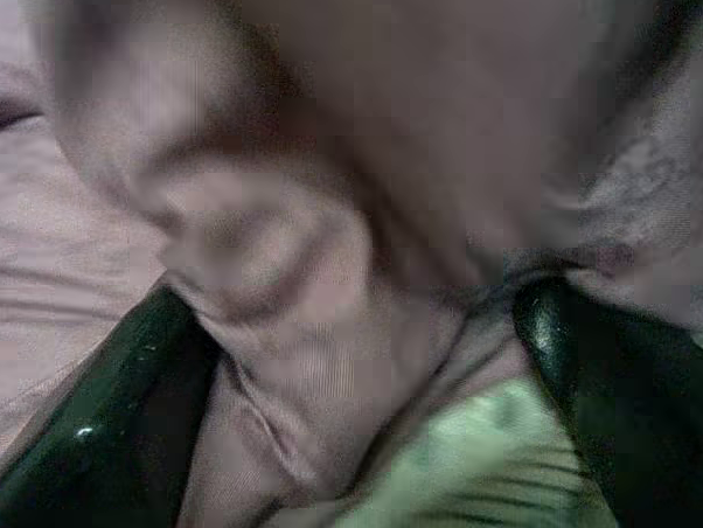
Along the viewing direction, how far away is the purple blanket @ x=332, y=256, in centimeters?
about 6.2 cm

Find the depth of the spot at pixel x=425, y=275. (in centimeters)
about 7.4 cm

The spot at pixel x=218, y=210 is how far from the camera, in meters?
about 0.058 m

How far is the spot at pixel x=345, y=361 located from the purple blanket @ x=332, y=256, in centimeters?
about 1.7 cm

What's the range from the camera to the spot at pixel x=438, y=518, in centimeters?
about 8.2 cm

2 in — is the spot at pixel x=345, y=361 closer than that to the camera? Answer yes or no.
no

